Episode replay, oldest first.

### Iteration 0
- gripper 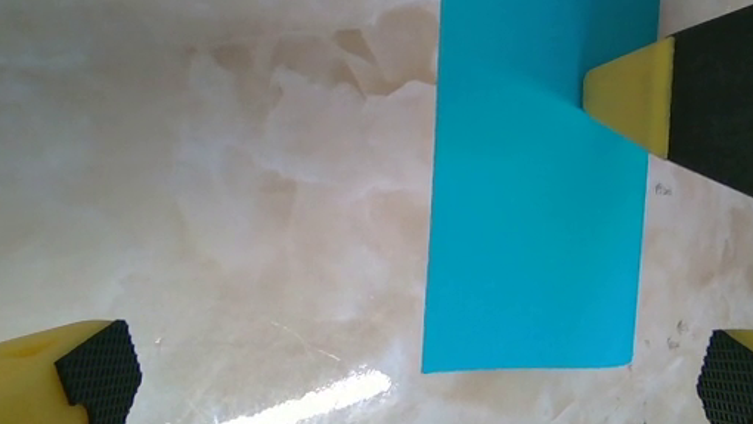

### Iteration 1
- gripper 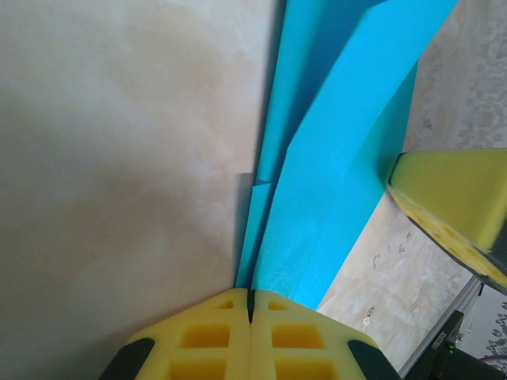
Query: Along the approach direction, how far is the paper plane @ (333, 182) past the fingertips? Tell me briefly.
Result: Something like 23 millimetres.

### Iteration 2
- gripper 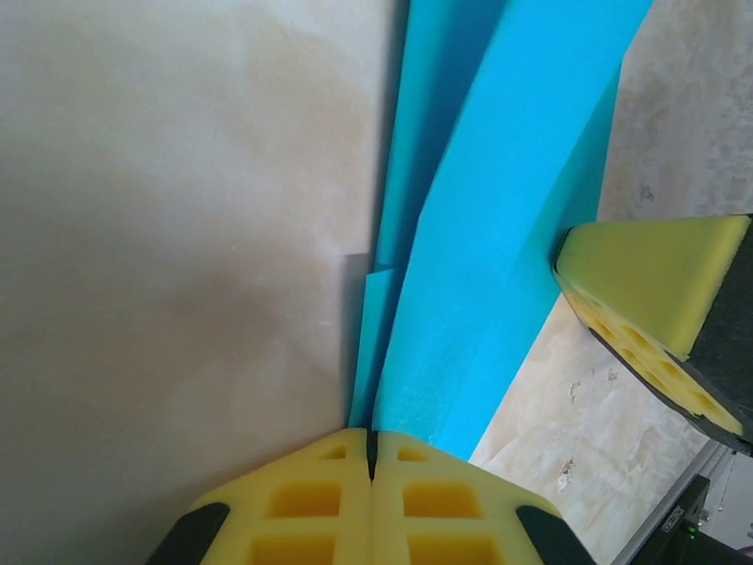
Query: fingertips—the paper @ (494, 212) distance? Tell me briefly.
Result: Estimated at 55 millimetres.

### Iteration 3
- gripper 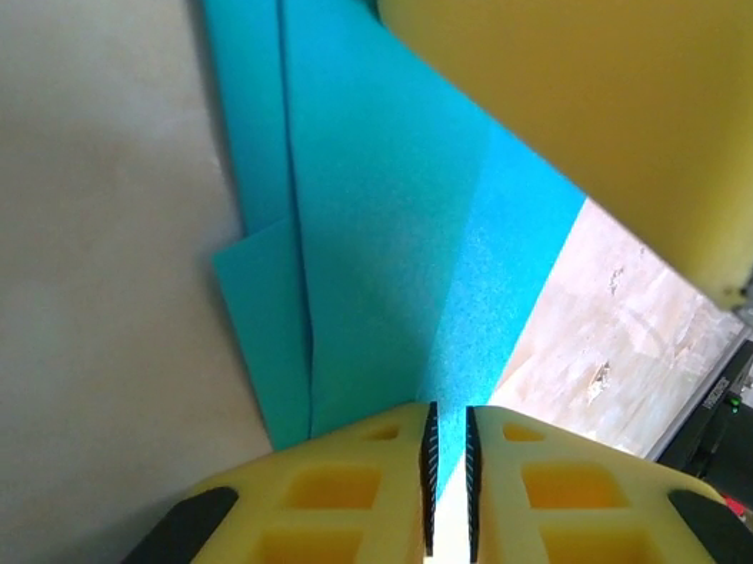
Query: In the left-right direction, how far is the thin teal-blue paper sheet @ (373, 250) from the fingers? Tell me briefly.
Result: 10 millimetres left, more or less.
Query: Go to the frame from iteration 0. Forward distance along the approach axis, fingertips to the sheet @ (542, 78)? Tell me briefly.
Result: Roughly 127 millimetres ahead of the tips.
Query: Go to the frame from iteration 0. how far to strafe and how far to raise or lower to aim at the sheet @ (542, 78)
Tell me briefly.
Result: Approximately 44 millimetres right and 1 millimetre up.
